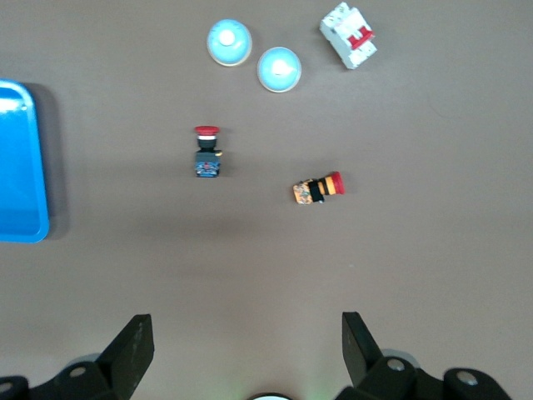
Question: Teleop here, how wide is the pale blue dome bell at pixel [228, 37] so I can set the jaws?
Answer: 6.3 cm

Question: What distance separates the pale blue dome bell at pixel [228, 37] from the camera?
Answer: 44.2 cm

